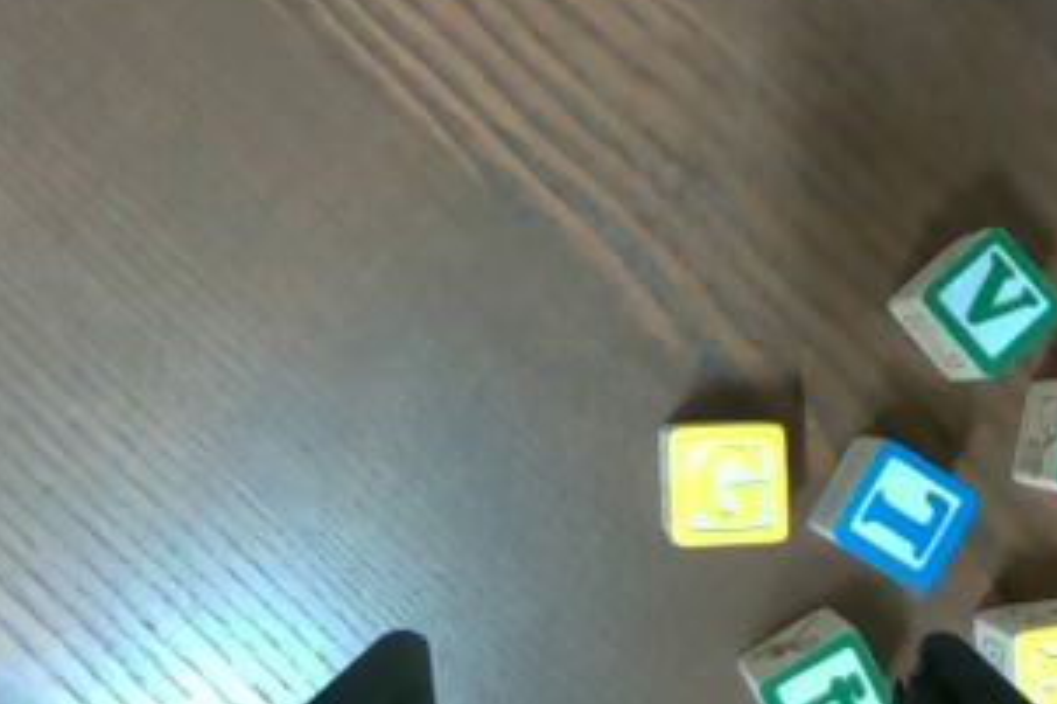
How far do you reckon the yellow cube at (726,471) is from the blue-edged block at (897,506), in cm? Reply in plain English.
The segment joining the yellow cube at (726,471) and the blue-edged block at (897,506) has a length of 4.6 centimeters.
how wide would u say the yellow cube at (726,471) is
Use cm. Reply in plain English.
The width of the yellow cube at (726,471) is 3.2 centimeters.
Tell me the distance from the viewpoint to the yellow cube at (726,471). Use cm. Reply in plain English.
In camera coordinates, the yellow cube at (726,471) has a depth of 29.1 centimeters.
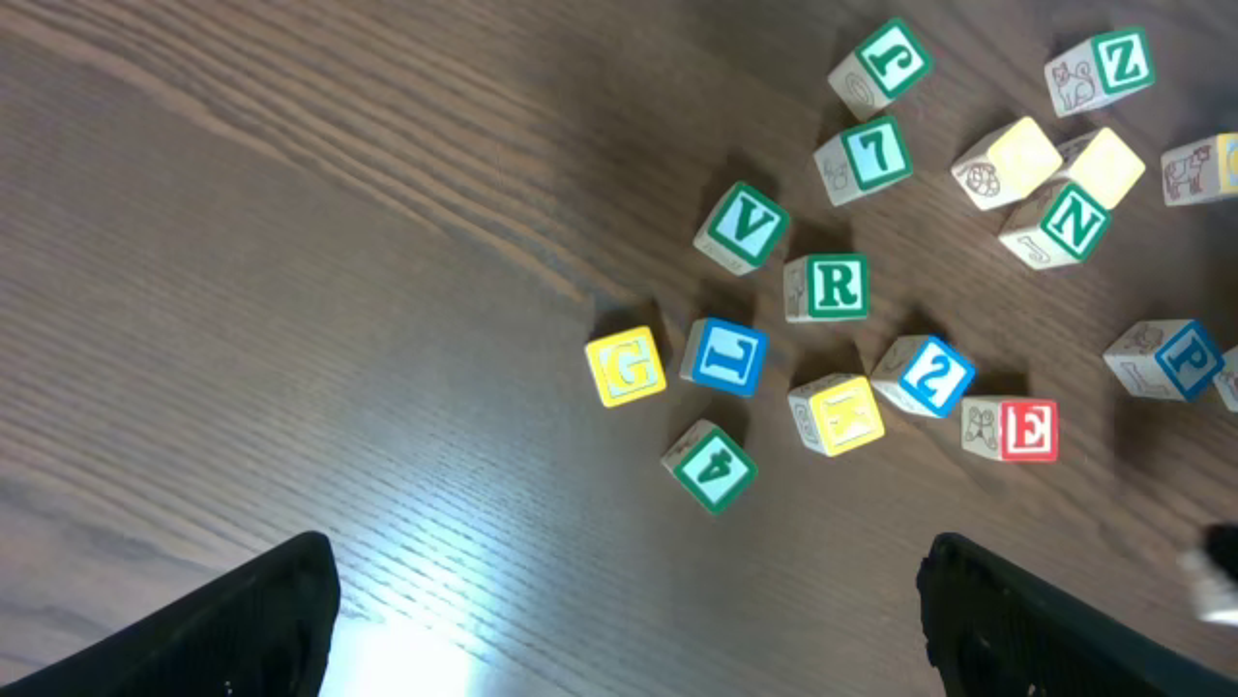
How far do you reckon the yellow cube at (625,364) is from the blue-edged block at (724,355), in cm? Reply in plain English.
The segment joining the yellow cube at (625,364) and the blue-edged block at (724,355) has a length of 4.5 centimeters.
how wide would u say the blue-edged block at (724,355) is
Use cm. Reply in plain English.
The width of the blue-edged block at (724,355) is 3.5 centimeters.
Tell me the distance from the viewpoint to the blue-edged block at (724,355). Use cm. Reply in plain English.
In camera coordinates, the blue-edged block at (724,355) has a depth of 28.6 centimeters.
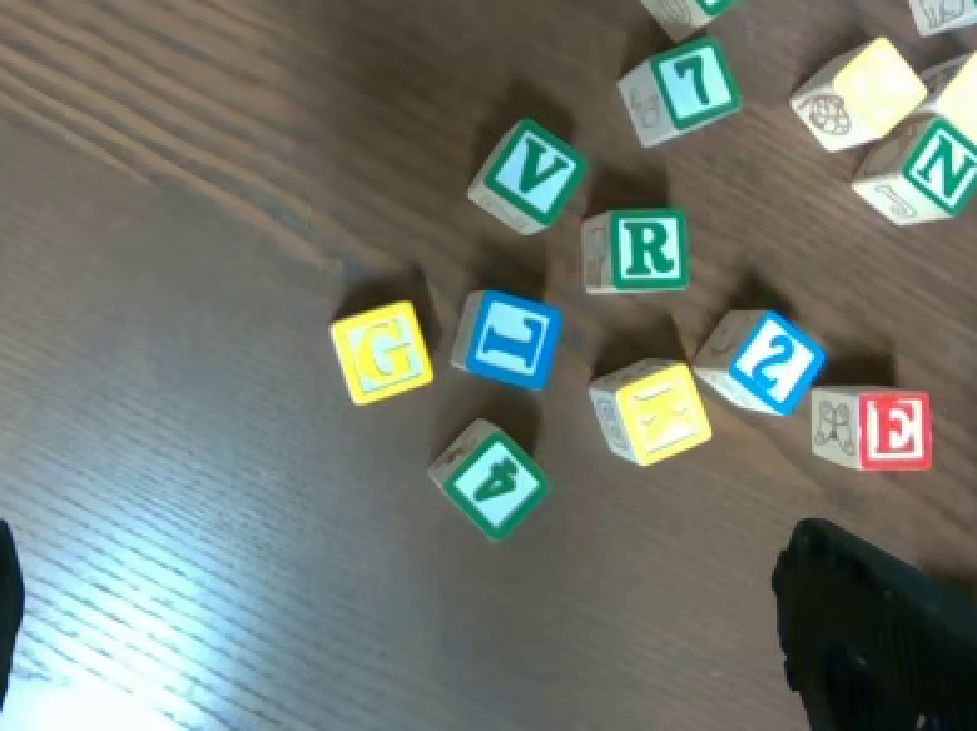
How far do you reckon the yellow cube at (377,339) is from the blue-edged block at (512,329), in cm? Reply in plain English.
The segment joining the yellow cube at (377,339) and the blue-edged block at (512,329) has a length of 4.9 centimeters.
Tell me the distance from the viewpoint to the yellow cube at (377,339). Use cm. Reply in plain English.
In camera coordinates, the yellow cube at (377,339) has a depth of 28.7 centimeters.
